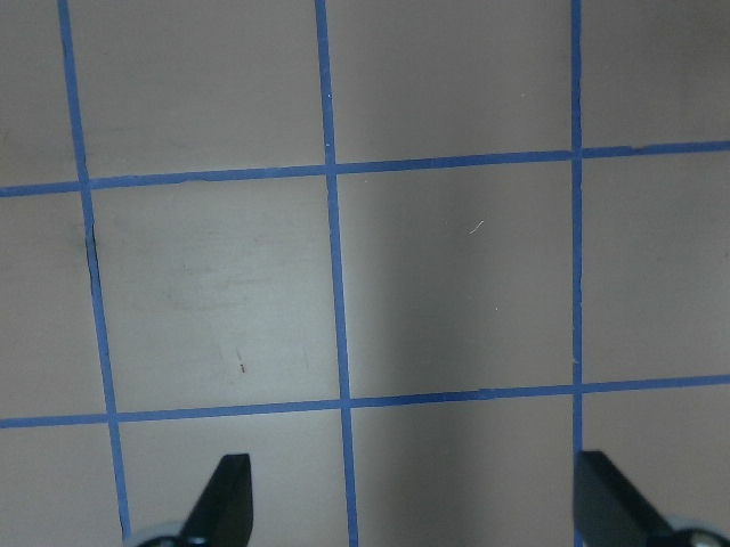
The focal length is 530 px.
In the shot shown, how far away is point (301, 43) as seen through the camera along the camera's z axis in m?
0.50

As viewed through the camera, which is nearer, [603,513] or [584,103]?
[603,513]

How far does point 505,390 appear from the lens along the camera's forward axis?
0.55 metres

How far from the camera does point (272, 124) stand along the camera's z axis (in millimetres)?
510

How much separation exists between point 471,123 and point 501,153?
0.134ft

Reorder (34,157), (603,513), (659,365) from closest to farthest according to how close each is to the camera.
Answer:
(603,513), (34,157), (659,365)

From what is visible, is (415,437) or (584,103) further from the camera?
(415,437)

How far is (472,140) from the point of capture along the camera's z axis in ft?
1.69

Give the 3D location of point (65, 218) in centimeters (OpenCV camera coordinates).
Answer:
(-29.9, -5.4, 51.8)

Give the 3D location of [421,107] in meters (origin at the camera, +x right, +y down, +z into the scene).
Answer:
(0.050, -0.159, 0.509)

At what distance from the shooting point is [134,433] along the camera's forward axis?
546 mm

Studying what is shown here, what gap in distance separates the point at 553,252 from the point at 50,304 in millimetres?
507

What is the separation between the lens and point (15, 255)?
1.712 ft

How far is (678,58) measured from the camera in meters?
0.51

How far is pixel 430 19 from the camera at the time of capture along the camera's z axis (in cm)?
49.9

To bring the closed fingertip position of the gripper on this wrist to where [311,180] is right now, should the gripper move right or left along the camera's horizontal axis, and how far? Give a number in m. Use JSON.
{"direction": "left", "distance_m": 0.069}

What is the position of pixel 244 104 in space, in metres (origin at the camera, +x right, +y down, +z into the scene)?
(-0.120, -0.162, 0.507)

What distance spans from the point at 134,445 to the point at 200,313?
6.20 inches

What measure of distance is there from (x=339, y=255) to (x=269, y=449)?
0.22 m

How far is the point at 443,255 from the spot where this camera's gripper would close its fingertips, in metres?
0.38

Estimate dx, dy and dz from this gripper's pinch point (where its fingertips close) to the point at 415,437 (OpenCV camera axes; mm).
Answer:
(36, 113, 390)

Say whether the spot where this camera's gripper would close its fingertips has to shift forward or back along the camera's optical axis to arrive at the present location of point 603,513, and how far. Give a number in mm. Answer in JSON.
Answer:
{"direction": "back", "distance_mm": 34}

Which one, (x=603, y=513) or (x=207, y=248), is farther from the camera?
(x=207, y=248)

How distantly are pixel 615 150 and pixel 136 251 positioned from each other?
483 millimetres

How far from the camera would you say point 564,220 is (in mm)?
525

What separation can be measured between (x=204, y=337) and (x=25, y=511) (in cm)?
27.3

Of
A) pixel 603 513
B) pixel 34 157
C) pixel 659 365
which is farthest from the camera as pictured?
pixel 659 365
